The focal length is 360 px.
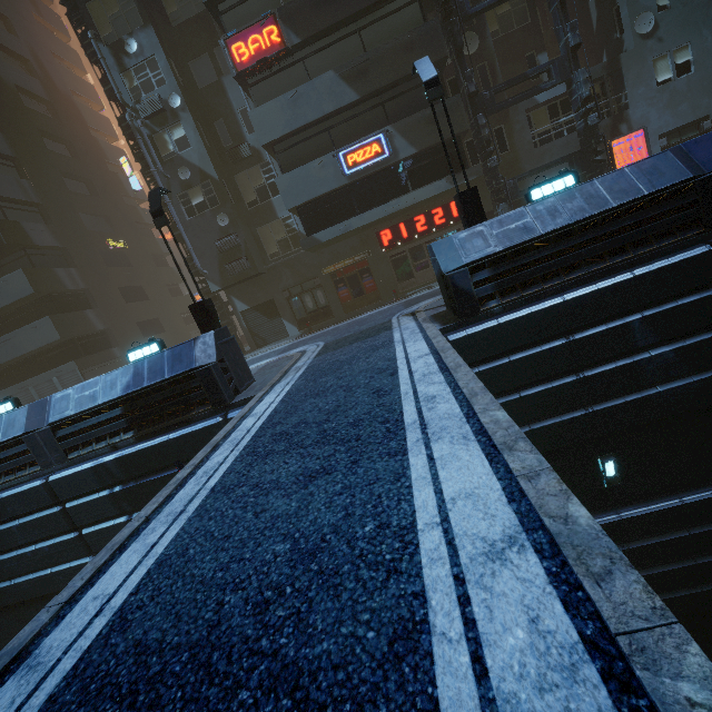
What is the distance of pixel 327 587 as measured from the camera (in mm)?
2488

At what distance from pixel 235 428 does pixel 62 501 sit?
7.82 m

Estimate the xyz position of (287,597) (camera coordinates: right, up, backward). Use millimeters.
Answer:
(-488, -1726, -2539)

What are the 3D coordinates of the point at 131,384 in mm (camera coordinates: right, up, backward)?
(-6361, -805, -10102)

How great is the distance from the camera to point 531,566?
6.91 feet

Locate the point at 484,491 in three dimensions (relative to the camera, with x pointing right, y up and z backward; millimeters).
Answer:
(1023, -1076, -2834)

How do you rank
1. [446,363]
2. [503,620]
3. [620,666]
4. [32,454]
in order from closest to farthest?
[620,666] → [503,620] → [446,363] → [32,454]

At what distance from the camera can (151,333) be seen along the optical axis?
30.1m

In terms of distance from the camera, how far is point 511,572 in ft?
6.88

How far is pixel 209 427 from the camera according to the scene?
950 cm

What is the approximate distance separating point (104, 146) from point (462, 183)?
111ft

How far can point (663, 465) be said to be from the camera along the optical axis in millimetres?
8977

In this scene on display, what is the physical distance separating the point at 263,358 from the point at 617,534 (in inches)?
559

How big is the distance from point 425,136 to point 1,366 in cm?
3001

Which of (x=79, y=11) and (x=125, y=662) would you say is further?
(x=79, y=11)

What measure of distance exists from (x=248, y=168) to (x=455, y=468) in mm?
21174

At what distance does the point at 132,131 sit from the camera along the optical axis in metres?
17.7

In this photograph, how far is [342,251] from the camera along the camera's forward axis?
66.7ft

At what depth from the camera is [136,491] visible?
1020cm

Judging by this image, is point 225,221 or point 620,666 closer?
point 620,666

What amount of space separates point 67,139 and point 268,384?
107ft

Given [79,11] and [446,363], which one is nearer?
[446,363]

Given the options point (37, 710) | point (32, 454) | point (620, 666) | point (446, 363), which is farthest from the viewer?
point (32, 454)
